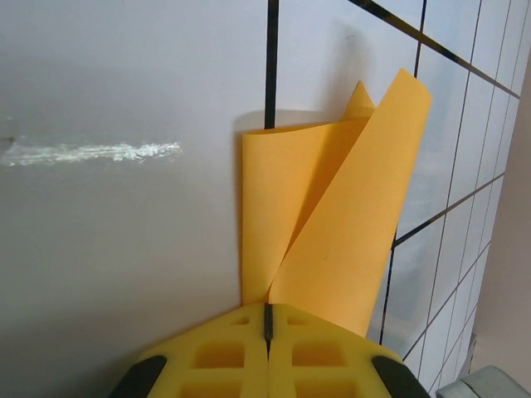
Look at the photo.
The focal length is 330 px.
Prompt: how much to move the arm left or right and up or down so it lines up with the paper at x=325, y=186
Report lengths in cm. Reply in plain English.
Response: To line the gripper up with the paper, it should move 1.7 centimetres to the right and 3.2 centimetres up.

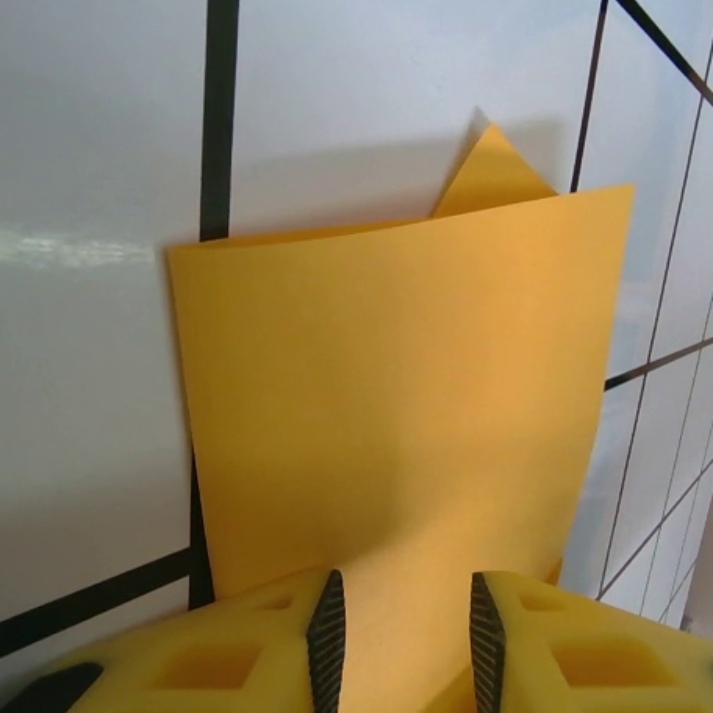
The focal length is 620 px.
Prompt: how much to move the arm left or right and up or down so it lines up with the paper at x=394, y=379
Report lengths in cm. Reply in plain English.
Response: To line the gripper up with the paper, it should move 0.2 centimetres to the left and 3.0 centimetres up.

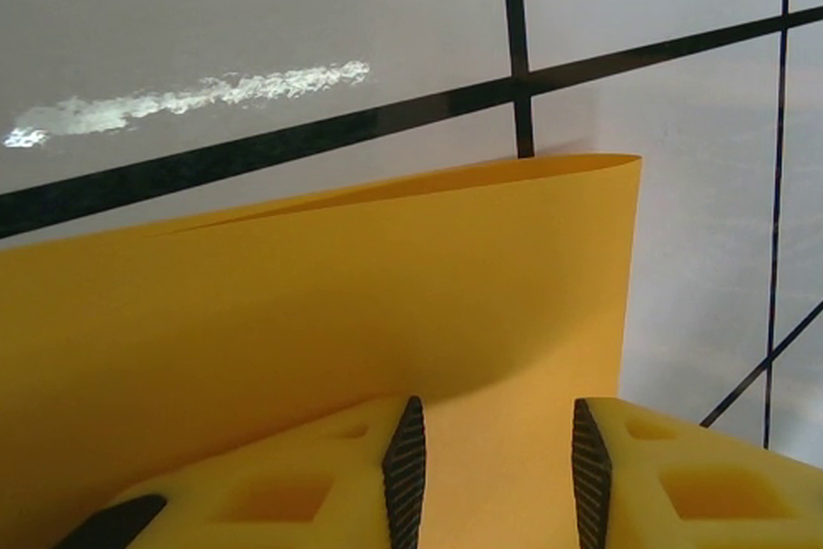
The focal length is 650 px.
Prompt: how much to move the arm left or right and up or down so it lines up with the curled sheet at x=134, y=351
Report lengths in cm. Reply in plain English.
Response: To line the gripper up with the curled sheet, it should move 3.7 centimetres to the left and 2.9 centimetres up.

